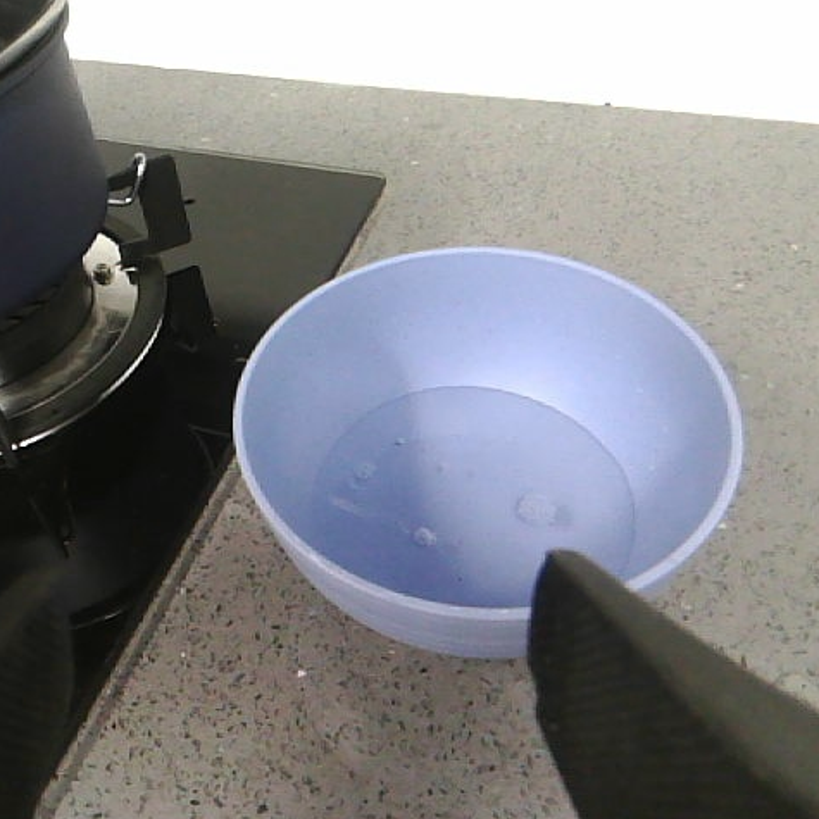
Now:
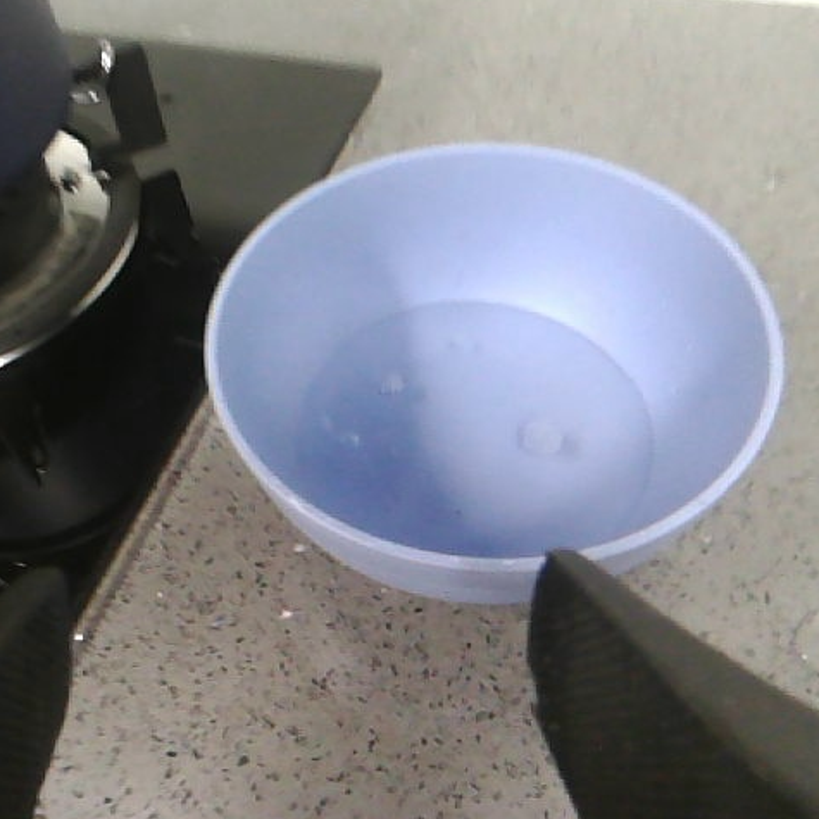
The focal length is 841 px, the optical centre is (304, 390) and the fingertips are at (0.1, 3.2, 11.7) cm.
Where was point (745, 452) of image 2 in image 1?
[710, 517]
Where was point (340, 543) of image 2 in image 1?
[354, 596]
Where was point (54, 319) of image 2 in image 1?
[87, 400]
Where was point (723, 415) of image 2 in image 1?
[693, 487]
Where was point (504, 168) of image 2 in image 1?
[496, 268]
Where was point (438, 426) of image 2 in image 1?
[443, 498]
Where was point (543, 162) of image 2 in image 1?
[531, 264]
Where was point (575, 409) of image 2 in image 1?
[565, 484]
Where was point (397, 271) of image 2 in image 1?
[403, 358]
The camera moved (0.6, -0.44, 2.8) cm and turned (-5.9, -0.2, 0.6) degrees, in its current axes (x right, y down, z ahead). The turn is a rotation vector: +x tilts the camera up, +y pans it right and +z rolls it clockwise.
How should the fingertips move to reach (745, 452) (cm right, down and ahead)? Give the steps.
Same point in image 1: (710, 517)
Lens distortion: small
Without the rotation = (710, 517) rotated by (5.9, 0.2, -0.6) degrees = (710, 425)
Disparity in x = 710 - 745 = -35 px
Pixels from centre = 710 - 304 = 406 px
Depth = (focal length · move right - pixels from centre · move ahead) / disparity = (841 · 0.6 - 406 · 2.8) / (-35) = (504.6 - 1136.8) / (-35) = -632.2 / (-35) = 18.1 cm
Right of the camera = (x - centre x) · depth / focal length = (745 - 304) · 18.1 / 841 = 9.5 cm
Down from the camera = (y - centre y) · depth / focal length = (452 - 390) · 18.1 / 841 = 1.3 cm
From the fingertips = (right, down, depth) - fingertips = (9.5, 1.3, 18.1) - (0.1, 3.2, 11.7) = (9.4, -1.9, 6.4) cm
Between the fingers? no
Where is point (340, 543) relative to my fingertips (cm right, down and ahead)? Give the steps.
Same point in image 1: (354, 596)
Lens distortion: small
Without the rotation = (354, 596) rotated by (5.9, 0.2, -0.6) degrees = (358, 506)
Disparity in y = 506 - 543 = -37 px
Pixels from centre = 506 - 390 = 116 px
Depth = (focal length · move down - pixels from centre · move ahead) / disparity = (841 · (-0.44) - 116 · 2.8) / (-37) = (-370.04 - 324.8) / (-37) = -694.84 / (-37) = 18.8 cm
Right of the camera = (x - centre x) · depth / focal length = (340 - 304) · 18.8 / 841 = 0.8 cm
Down from the camera = (y - centre y) · depth / focal length = (543 - 390) · 18.8 / 841 = 3.4 cm
From the fingertips = (right, down, depth) - fingertips = (0.8, 3.4, 18.8) - (0.1, 3.2, 11.7) = (0.7, 0.2, 7.1) cm
Between the fingers? no
